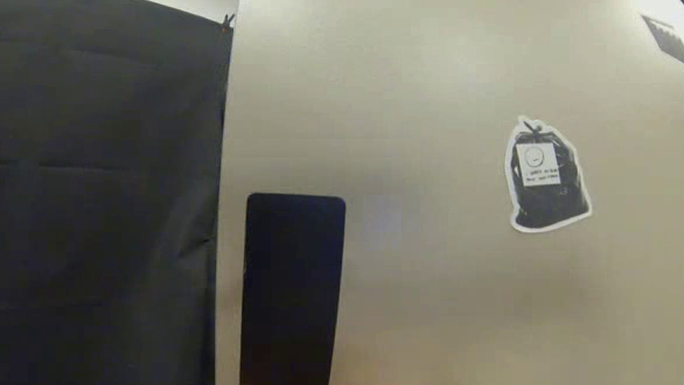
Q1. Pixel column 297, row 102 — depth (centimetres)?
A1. 19

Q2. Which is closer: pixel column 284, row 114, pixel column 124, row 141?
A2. pixel column 284, row 114

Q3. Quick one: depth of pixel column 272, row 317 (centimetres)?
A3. 12

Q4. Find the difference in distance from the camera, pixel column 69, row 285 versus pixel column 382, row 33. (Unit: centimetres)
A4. 31

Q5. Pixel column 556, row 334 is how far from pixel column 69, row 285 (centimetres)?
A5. 67

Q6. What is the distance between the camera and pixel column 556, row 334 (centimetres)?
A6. 14

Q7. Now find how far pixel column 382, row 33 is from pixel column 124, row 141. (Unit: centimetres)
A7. 58

